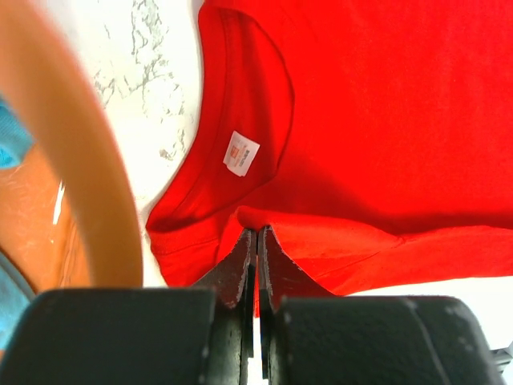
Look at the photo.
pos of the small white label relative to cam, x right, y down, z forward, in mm -14, -30, 226
